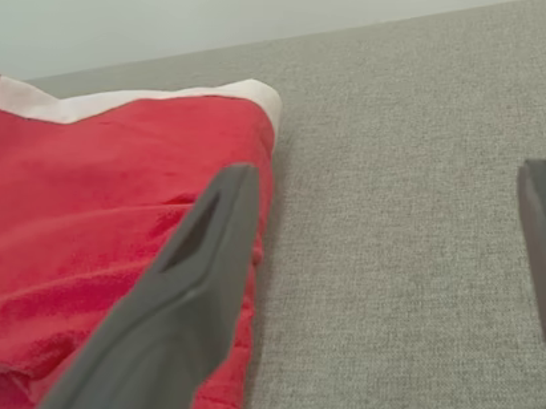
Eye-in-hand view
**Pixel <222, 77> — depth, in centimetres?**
approximately 43.6 centimetres

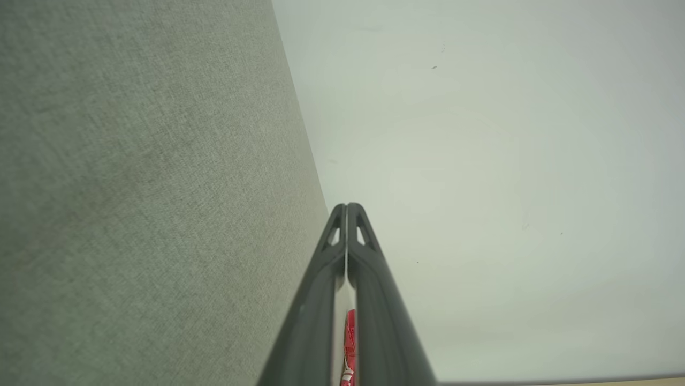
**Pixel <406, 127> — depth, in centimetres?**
approximately 49.8 centimetres

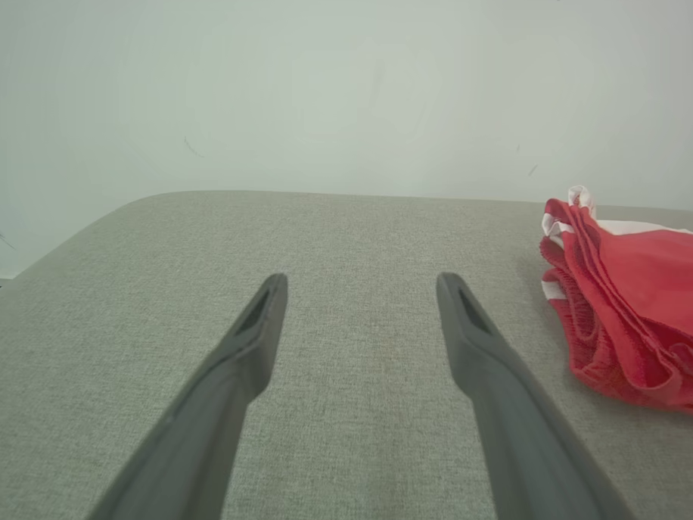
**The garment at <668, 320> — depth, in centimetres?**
approximately 19.7 centimetres

